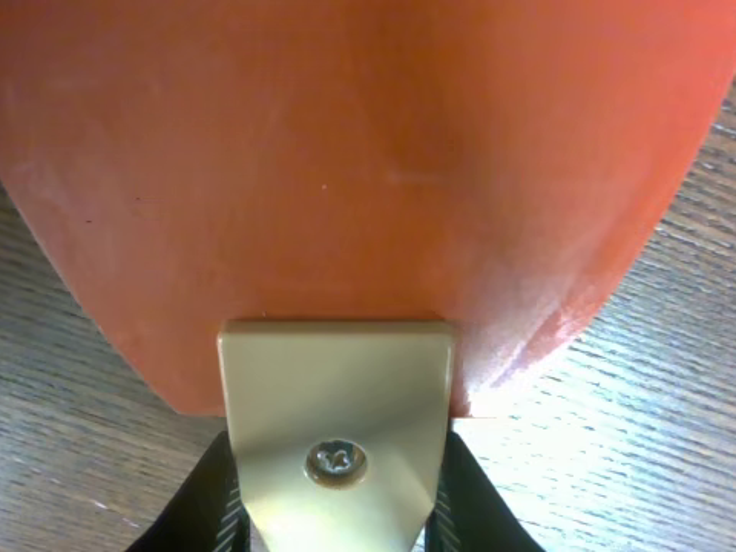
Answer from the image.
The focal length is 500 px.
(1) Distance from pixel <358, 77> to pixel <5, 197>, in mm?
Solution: around 62 mm
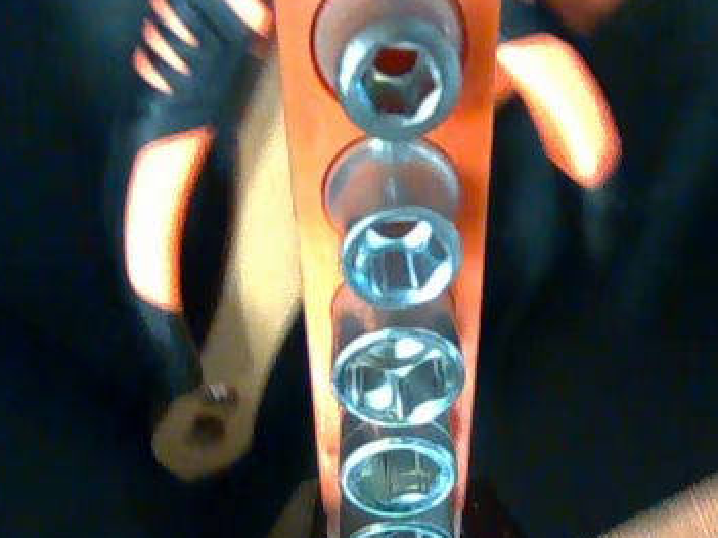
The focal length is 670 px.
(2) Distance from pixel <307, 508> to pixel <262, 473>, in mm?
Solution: around 102 mm
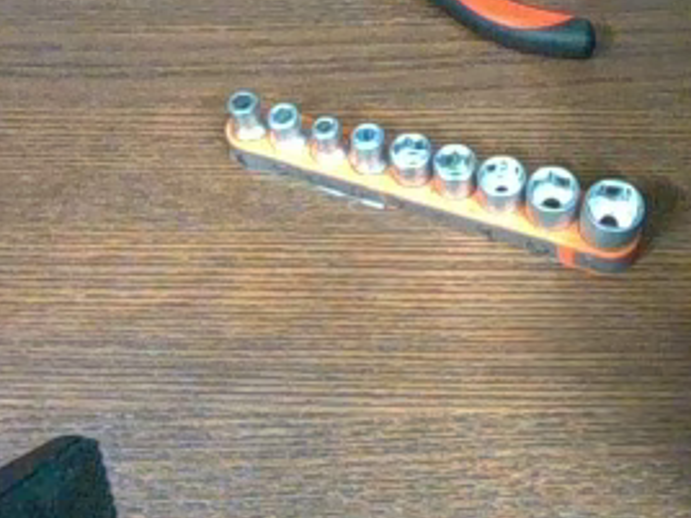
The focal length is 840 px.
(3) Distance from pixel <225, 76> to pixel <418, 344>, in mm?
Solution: around 113 mm
